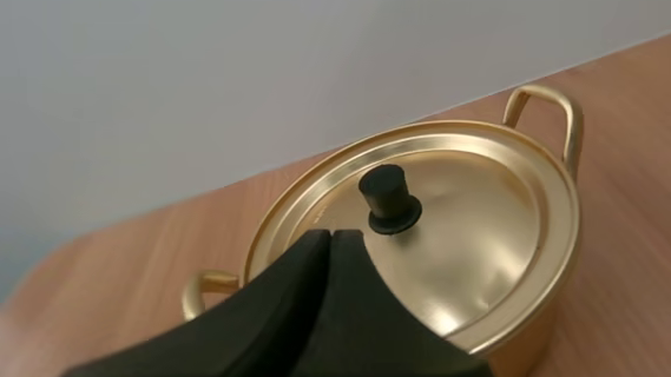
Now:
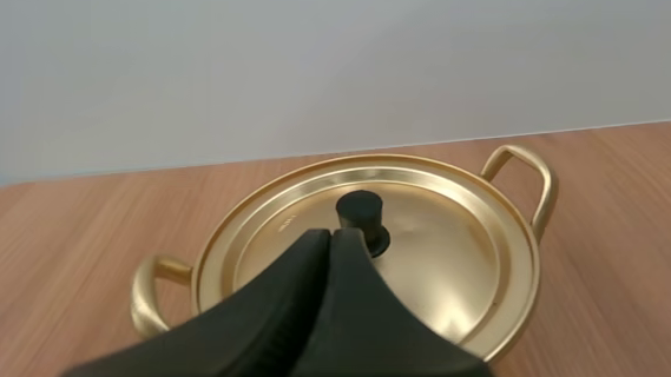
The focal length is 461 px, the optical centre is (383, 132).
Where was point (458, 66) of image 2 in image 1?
[459, 32]
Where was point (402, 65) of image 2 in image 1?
[405, 49]
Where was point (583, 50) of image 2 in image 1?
out of view
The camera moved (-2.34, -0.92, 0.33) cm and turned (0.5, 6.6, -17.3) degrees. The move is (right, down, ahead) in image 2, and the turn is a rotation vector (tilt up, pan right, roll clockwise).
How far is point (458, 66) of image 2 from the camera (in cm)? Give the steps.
Match in image 1: (459, 32)
Lens distortion: small
With the camera's turn undone = (459, 32) rotated by (-0.5, -6.6, 17.3) degrees = (431, 56)
Disparity in x = 431 - 458 = -27 px
Pixels from centre = 431 - 383 = 48 px
Depth = (focal length × move right - pixels from centre × move ahead) / disparity = (461 × (-2.34) - 48 × 0.33) / (-27) = (-1078.74 - 15.84) / (-27) = -1094.58 / (-27) = 40.5 cm
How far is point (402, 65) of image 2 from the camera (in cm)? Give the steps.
Match in image 1: (405, 49)
Lens distortion: small
With the camera's turn undone = (405, 49) rotated by (-0.5, -6.6, 17.3) degrees = (376, 56)
Disparity in x = 376 - 402 = -26 px
Pixels from centre = 376 - 383 = -7 px
Depth = (focal length × move right - pixels from centre × move ahead) / disparity = (461 × (-2.34) - (-7) × 0.33) / (-26) = (-1078.74 - (-2.31)) / (-26) = -1076.43 / (-26) = 41.4 cm
